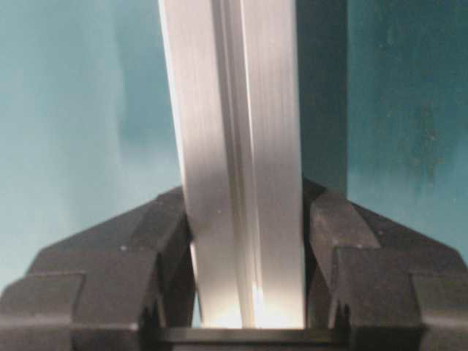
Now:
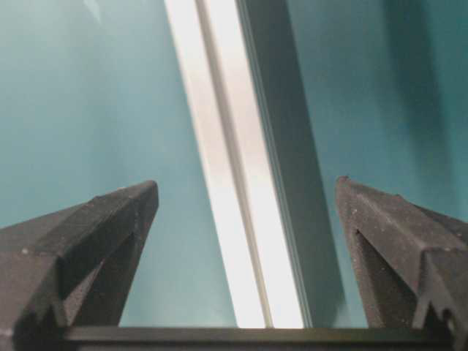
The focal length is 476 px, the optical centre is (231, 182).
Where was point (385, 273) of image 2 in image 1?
on the gripper
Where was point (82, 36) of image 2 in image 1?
out of view
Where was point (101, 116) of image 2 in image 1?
out of view
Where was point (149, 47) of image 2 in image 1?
out of view
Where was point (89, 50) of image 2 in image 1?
out of view
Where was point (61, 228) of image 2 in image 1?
on the gripper
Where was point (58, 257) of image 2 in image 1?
on the gripper
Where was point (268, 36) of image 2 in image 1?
out of view
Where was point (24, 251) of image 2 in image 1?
on the gripper
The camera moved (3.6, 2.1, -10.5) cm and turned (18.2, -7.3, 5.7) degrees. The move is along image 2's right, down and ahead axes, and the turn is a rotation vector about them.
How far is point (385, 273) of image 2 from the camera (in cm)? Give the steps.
In image 1: it moves with the camera, so can't triangulate
Depth by eye: about 12.7 cm
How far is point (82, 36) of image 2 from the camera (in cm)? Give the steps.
In image 1: out of view, so can't triangulate
Depth by eye: about 26.7 cm
